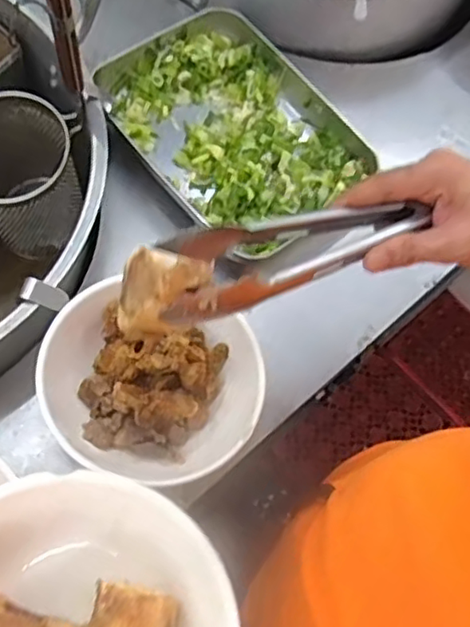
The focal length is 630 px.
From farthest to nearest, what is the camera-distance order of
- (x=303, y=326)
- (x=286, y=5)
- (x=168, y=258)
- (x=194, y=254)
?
(x=286, y=5), (x=303, y=326), (x=194, y=254), (x=168, y=258)

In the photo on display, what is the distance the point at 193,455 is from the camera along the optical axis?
0.513 meters

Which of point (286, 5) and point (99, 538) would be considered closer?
point (99, 538)

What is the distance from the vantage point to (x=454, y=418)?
153.7 cm

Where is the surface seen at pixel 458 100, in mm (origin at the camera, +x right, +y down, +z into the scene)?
(249, -235, 771)

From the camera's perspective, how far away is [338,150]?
26.17 inches

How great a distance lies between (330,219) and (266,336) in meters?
0.182

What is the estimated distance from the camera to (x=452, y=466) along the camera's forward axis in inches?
14.15

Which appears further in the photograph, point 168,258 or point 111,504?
point 168,258

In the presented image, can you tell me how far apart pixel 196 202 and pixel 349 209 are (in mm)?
225

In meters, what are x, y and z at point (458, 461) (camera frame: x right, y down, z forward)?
(0.127, 0.086, 0.361)

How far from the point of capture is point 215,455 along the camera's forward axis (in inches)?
20.43

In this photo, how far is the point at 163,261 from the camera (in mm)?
391

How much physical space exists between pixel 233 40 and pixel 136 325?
1.433 ft

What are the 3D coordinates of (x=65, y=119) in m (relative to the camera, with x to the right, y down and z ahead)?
(-0.166, -0.183, 0.620)

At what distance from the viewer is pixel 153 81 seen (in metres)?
0.675

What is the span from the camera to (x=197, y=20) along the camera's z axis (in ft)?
2.276

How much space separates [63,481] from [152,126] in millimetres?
428

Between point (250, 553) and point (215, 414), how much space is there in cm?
85.9

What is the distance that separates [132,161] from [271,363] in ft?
0.797

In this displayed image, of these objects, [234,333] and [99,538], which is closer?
[99,538]

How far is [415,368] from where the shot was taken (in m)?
1.581

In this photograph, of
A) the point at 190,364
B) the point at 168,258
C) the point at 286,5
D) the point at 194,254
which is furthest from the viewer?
the point at 286,5
